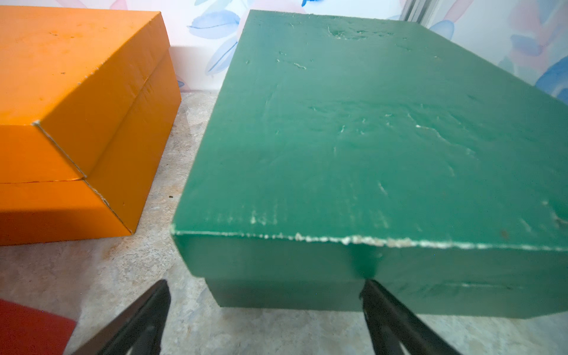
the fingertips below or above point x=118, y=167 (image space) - Below.
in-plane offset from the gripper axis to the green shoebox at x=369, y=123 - Right: 2.2in / up: 2.4in.
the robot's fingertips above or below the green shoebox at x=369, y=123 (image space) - Below.
